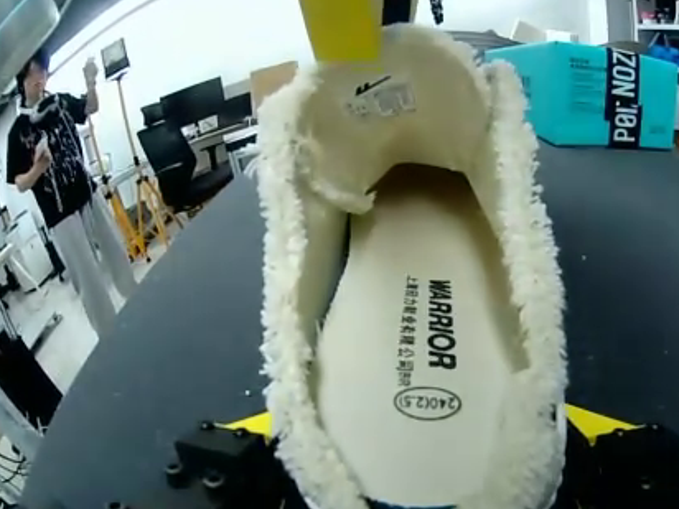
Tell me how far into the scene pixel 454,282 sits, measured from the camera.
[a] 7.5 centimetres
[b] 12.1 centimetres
[b] 12.1 centimetres
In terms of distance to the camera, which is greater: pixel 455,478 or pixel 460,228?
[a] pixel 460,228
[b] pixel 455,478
[a] pixel 460,228
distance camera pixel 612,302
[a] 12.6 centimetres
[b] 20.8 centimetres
[a] 12.6 centimetres
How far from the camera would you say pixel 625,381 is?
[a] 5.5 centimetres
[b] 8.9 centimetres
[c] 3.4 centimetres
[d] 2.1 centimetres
[b] 8.9 centimetres
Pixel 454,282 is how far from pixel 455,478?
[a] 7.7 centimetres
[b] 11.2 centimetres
[a] 7.7 centimetres
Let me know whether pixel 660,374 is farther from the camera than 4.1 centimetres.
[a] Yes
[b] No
[a] Yes
